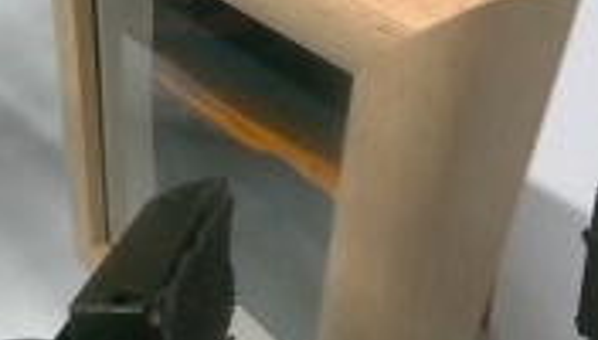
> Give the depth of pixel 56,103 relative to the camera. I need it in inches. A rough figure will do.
Maybe 12 inches.
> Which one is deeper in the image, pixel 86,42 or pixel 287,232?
Looks like pixel 86,42.
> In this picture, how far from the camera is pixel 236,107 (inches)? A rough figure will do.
It's about 6 inches away.
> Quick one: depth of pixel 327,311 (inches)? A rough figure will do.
It's 5 inches away.
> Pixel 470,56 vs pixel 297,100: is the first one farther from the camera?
no
